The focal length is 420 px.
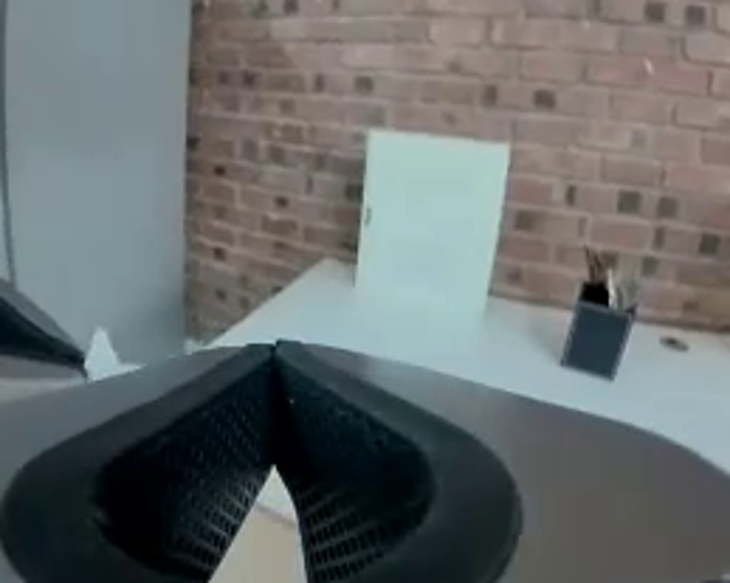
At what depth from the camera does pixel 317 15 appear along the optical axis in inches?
30.14

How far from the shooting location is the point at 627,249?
2.661 ft

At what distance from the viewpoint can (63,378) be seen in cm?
21.2

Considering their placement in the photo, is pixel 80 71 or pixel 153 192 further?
pixel 153 192

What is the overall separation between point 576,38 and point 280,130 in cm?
65.2

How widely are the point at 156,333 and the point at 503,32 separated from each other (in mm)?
1060

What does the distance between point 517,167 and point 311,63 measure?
1.585 feet

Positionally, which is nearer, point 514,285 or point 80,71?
point 80,71

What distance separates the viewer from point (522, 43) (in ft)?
2.27

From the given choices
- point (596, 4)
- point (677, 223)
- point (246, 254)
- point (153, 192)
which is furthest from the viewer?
point (246, 254)

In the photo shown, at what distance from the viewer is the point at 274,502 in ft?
1.58

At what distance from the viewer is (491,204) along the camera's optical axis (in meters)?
0.72

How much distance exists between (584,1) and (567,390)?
65.7 centimetres

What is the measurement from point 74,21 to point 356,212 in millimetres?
691

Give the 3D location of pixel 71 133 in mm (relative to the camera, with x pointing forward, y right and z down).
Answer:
(606, -516, -245)

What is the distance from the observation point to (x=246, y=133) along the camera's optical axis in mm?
937

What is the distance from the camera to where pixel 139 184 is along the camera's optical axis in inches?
32.39

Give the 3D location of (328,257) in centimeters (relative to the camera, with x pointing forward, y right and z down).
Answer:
(100.9, -8.4, -7.6)

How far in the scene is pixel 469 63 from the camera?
73.5cm

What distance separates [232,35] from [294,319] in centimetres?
66.8

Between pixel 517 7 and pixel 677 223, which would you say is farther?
pixel 677 223

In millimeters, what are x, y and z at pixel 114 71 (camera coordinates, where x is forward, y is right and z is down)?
(638, -475, -388)

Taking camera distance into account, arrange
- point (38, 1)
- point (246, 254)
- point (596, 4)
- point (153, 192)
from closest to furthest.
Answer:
point (38, 1)
point (596, 4)
point (153, 192)
point (246, 254)
